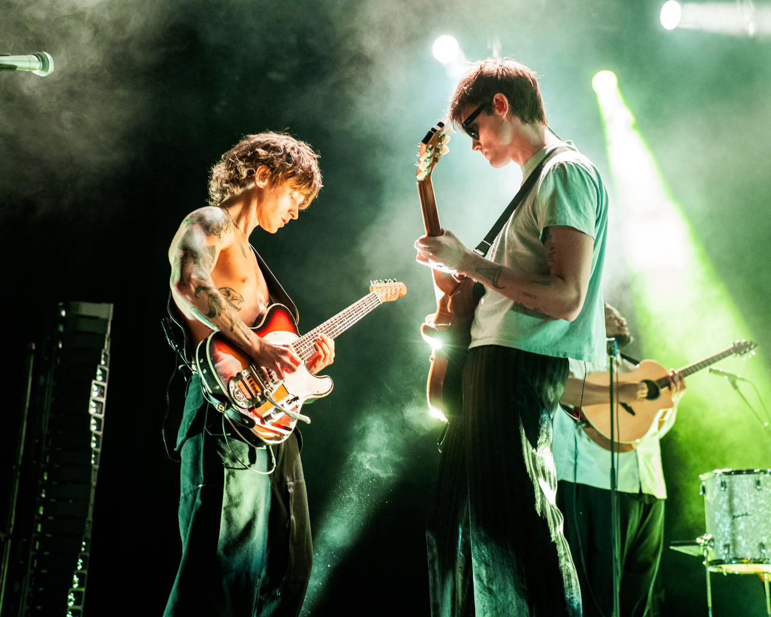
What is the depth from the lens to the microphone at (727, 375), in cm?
495.3
